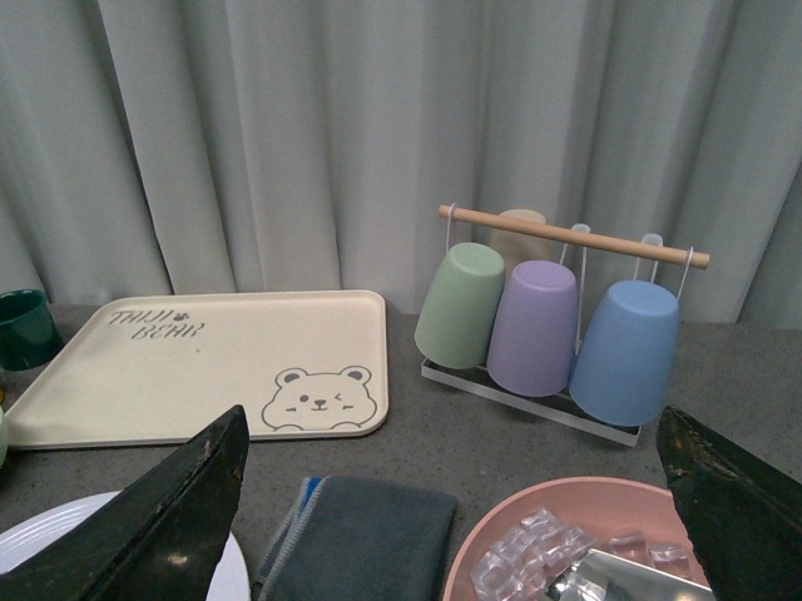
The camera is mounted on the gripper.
### Would the gripper's fingertips need to travel more than 70 cm in a straight line to reach the grey cloth seen at (357, 539)?
Nope

### To avoid a collision with the cup rack seen at (558, 407), should the gripper sidestep left or right?
Left

### From the wrist camera's view, toward which side should the plate seen at (29, 537) be moved to get in line with the gripper?
Right

### Picture-wise, does getting the grey cloth seen at (357, 539) to the cup rack seen at (558, 407) require moving it down or up?
Up

